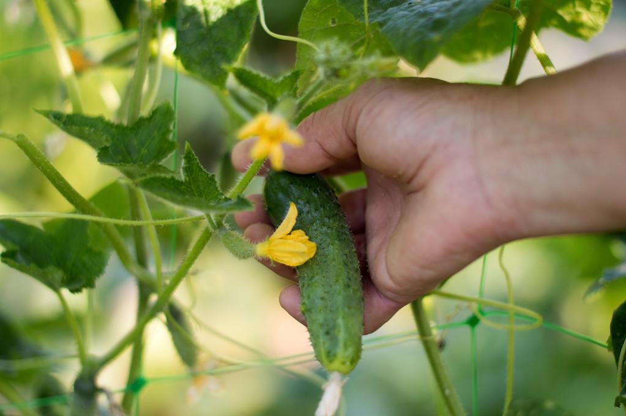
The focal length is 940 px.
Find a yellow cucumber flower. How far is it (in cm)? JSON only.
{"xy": [270, 137], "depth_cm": 42.0}
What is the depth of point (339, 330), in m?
0.493
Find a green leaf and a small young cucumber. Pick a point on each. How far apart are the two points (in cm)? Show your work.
Green leaf: pixel (123, 139), depth ≈ 50.9 cm
Small young cucumber: pixel (324, 268), depth ≈ 52.4 cm
Gap in the image plane ≈ 12.9 cm
Depth gap = 52.4 - 50.9 = 1.5 cm
Total distance = sqrt(gap in the image plane^2 + depth gap^2) = sqrt(12.9^2 + 1.5^2) = 13.0 cm
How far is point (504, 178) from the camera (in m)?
0.479
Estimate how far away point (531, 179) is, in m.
0.472
